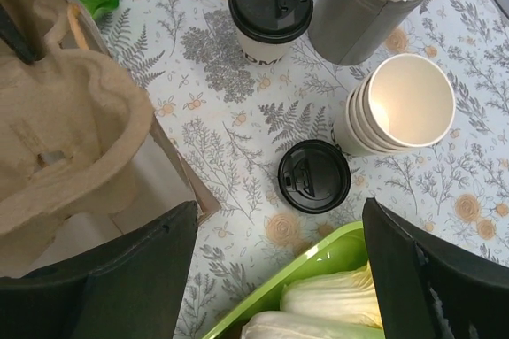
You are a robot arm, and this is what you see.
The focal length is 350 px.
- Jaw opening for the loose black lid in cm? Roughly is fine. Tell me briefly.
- Something like 9 cm.
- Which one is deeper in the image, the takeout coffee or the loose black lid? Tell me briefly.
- The loose black lid is further.
